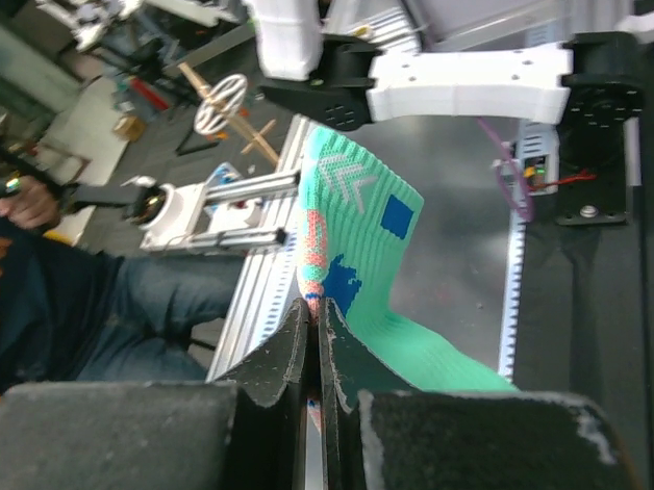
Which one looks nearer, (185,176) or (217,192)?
(217,192)

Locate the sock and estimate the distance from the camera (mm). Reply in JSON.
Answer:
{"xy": [368, 236], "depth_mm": 167}

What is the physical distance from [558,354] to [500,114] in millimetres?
255

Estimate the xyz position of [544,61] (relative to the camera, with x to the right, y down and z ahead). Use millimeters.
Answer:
(211, -178, 395)

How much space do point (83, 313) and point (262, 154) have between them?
1.646 meters

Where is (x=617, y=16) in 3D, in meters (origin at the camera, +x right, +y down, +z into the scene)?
(0.391, -0.309, 0.549)

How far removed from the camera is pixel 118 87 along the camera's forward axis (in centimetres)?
366.3

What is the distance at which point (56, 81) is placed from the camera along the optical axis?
4.249m

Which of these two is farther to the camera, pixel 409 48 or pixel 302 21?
pixel 409 48

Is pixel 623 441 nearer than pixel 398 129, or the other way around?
pixel 623 441

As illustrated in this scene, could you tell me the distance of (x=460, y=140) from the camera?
2.002 ft

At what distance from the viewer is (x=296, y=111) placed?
0.478 m

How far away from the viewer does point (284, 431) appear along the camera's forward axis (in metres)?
0.046

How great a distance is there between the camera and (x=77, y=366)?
0.864 m

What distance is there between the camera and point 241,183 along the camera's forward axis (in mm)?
841

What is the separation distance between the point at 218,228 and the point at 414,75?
0.546 metres

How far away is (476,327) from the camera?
0.473 metres

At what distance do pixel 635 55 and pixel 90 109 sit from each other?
479.7 cm
